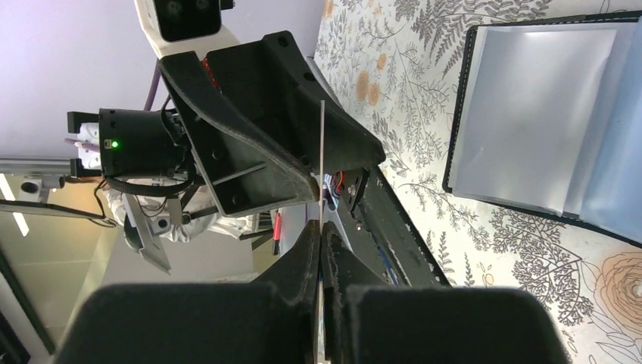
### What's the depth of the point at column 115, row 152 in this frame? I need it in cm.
roughly 23.4 centimetres

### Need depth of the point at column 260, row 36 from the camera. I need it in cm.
roughly 64.5 centimetres

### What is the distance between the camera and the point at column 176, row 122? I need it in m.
roughly 0.257 metres

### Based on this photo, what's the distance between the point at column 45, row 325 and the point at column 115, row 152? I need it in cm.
roughly 425.2 centimetres

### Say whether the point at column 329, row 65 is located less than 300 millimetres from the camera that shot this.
no

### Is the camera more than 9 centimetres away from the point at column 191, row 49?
yes

